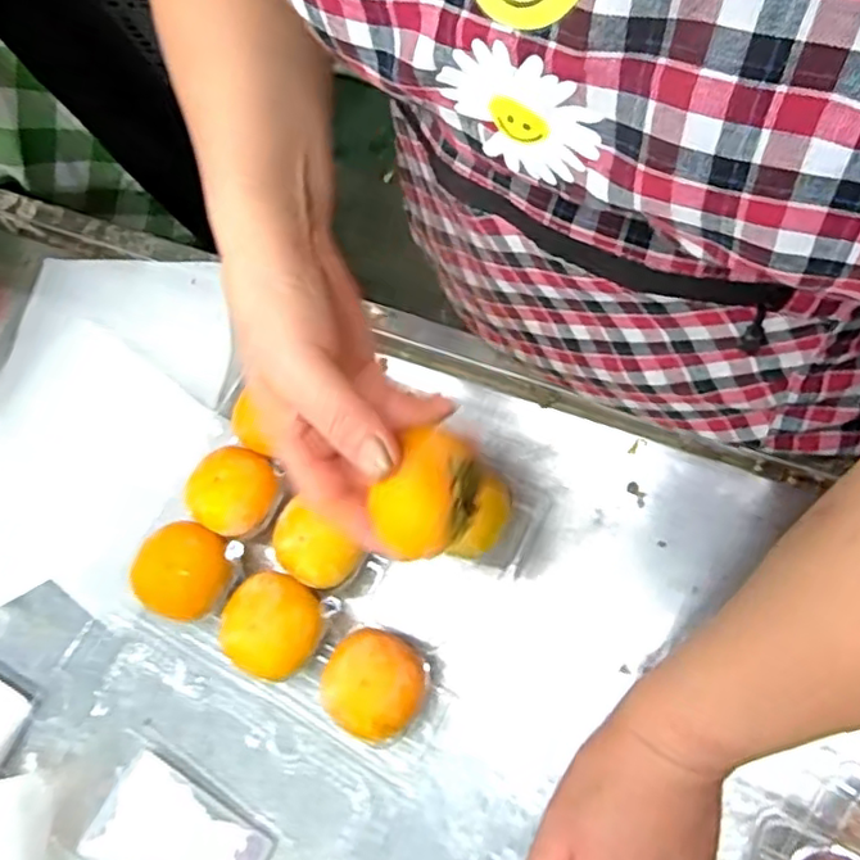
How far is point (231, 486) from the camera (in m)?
0.444
